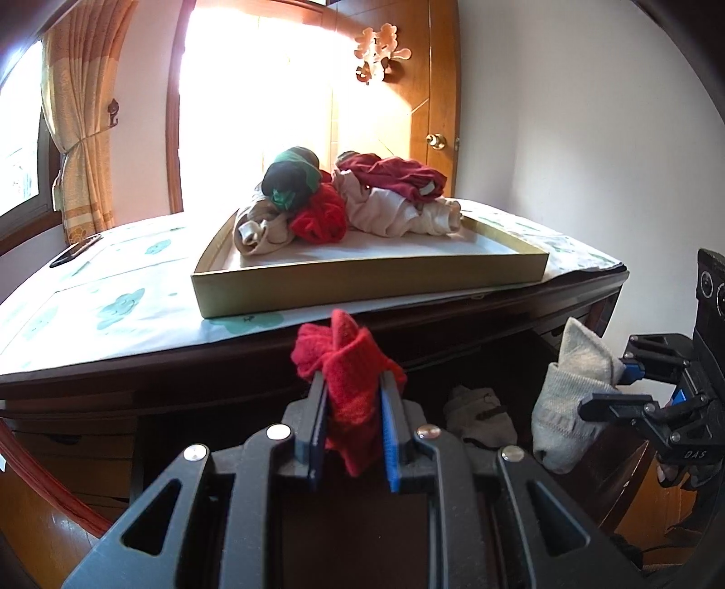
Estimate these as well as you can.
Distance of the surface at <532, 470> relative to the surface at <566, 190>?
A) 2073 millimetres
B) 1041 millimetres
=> B
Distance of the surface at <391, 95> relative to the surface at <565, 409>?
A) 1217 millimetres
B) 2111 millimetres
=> A
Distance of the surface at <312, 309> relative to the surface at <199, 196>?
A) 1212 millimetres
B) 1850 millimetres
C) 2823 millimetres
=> A
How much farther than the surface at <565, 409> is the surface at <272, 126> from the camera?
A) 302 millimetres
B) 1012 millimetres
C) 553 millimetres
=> B
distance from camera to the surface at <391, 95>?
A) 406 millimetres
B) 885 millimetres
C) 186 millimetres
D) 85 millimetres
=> B
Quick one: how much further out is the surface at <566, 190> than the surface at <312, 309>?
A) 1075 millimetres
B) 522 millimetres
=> B
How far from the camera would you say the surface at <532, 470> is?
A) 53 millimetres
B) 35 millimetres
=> A
